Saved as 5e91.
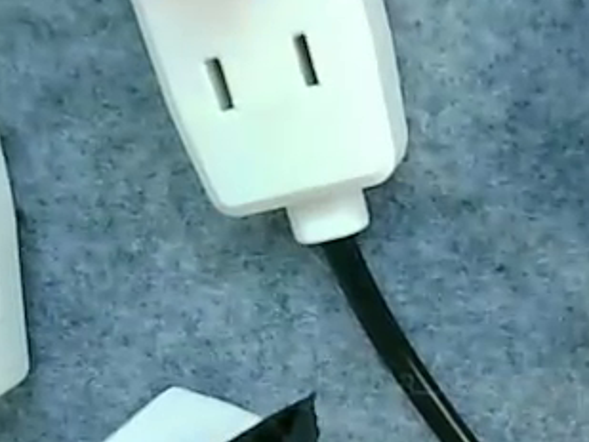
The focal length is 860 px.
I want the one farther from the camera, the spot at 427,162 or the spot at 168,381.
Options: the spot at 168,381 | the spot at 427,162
the spot at 168,381
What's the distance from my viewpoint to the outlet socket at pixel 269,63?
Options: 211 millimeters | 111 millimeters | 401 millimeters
111 millimeters
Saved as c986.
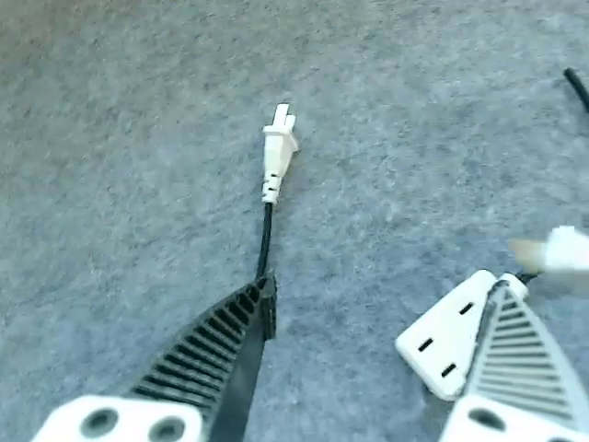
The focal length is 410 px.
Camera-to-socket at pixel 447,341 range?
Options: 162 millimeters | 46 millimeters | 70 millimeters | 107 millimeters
162 millimeters
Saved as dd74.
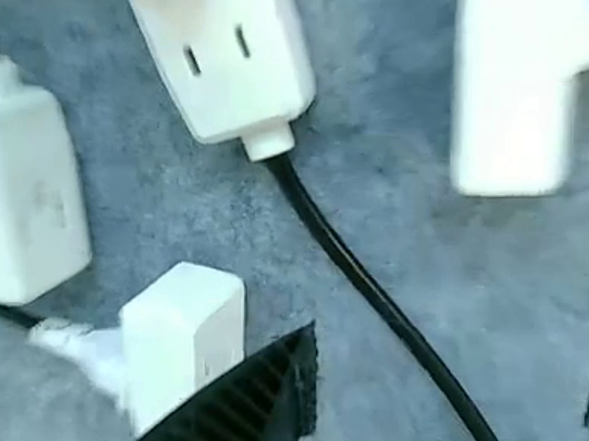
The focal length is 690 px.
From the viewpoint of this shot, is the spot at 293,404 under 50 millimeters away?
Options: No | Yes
No
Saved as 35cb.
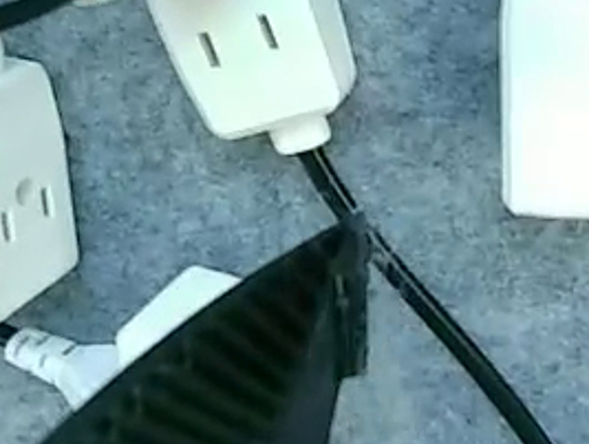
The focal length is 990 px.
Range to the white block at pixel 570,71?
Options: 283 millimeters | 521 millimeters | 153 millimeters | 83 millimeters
153 millimeters
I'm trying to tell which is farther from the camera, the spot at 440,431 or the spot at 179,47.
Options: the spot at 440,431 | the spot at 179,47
the spot at 440,431
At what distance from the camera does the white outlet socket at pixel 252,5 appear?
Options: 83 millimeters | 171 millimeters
171 millimeters
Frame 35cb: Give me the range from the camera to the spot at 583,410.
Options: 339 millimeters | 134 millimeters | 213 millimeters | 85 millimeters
213 millimeters
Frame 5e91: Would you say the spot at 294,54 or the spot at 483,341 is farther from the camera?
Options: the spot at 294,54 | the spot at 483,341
the spot at 483,341
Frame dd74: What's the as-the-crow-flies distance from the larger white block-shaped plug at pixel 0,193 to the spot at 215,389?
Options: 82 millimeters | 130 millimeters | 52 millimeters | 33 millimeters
82 millimeters
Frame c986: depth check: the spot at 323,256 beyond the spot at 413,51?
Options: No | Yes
No
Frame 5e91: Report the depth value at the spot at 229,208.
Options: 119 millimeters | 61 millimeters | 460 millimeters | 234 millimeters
119 millimeters
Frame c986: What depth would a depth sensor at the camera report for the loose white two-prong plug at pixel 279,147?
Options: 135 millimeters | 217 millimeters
217 millimeters
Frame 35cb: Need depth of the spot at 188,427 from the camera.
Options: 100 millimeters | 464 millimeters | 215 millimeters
100 millimeters
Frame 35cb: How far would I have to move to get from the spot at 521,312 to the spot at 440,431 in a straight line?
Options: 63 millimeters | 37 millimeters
37 millimeters
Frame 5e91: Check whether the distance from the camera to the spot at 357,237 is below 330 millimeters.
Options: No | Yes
Yes
